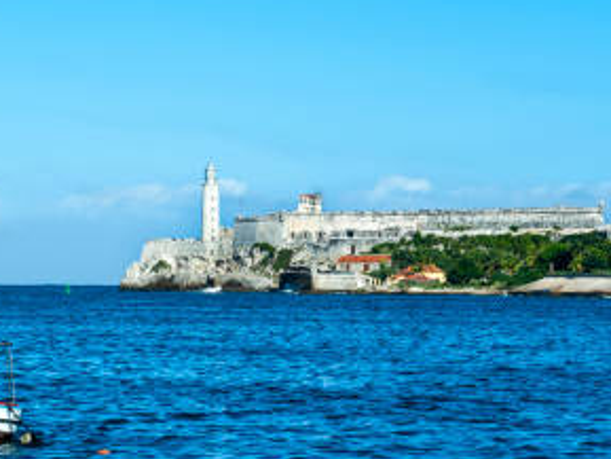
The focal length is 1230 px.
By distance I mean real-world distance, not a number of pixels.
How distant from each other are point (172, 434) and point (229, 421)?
12.8 feet

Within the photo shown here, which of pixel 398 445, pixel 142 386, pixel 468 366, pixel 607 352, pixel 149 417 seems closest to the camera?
pixel 398 445

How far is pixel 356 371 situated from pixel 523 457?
31521mm

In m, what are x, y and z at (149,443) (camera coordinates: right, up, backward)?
(-4.68, -6.42, -36.66)

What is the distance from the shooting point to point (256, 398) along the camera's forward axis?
50.6m

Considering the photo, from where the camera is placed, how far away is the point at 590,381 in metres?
60.1

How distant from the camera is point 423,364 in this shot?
71.1 m

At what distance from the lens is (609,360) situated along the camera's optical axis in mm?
74636

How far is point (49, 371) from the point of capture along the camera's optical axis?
65.0m

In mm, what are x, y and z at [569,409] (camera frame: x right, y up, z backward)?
(9883, -6778, -47658)

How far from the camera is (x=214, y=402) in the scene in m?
48.8

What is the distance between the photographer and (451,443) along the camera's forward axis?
122ft

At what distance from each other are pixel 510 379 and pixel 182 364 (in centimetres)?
1899

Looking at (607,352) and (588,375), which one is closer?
(588,375)

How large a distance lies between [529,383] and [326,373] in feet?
35.0

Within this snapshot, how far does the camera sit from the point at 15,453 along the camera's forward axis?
34.7 metres

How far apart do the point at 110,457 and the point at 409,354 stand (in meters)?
48.7

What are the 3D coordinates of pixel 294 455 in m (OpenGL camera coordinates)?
(-0.30, -6.26, -34.20)

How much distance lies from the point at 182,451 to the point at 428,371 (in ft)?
108

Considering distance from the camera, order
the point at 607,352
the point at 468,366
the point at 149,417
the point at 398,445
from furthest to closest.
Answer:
the point at 607,352
the point at 468,366
the point at 149,417
the point at 398,445

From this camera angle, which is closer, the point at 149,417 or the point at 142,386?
the point at 149,417

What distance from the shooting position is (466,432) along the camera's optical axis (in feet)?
131
